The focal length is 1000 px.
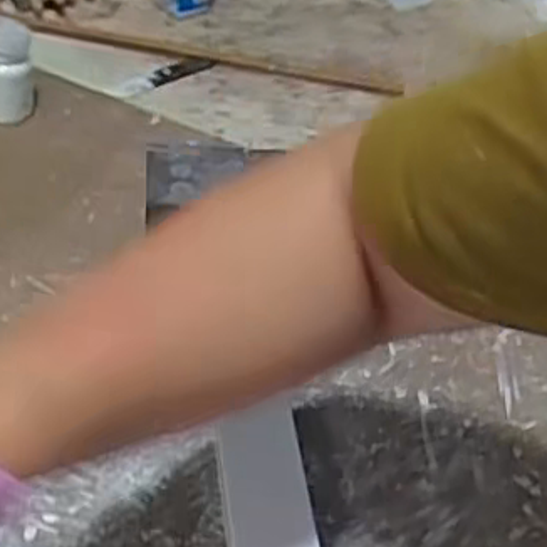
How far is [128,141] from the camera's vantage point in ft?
2.31

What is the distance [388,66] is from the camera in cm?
83.3

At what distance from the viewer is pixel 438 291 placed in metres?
0.34

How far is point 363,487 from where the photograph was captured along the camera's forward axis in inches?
19.76

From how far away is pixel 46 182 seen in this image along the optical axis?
0.66 meters

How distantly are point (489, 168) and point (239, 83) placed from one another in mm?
539

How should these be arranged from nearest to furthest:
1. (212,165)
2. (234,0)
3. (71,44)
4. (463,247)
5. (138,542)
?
(463,247)
(138,542)
(212,165)
(71,44)
(234,0)

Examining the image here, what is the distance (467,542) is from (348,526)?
0.06 metres

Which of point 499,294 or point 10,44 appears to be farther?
point 10,44

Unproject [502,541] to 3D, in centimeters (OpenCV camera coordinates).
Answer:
(11.2, 13.0, 48.4)

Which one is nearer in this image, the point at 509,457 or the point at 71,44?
the point at 509,457

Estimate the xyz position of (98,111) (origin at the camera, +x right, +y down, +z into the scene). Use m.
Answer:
(-0.131, -0.120, 0.745)

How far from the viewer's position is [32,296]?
58.7 cm

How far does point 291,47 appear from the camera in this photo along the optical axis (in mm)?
867

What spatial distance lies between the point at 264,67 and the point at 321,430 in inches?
16.08

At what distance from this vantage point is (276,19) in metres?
0.90

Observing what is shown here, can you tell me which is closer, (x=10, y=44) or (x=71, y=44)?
(x=10, y=44)

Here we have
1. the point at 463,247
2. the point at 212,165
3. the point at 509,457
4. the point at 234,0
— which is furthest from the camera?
the point at 234,0

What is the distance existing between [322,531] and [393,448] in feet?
0.23

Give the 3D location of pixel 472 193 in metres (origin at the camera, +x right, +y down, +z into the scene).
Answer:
(0.060, -0.024, 0.306)

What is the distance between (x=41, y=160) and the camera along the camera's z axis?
67.2cm

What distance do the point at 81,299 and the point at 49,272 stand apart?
0.083ft

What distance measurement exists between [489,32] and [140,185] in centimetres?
43.2
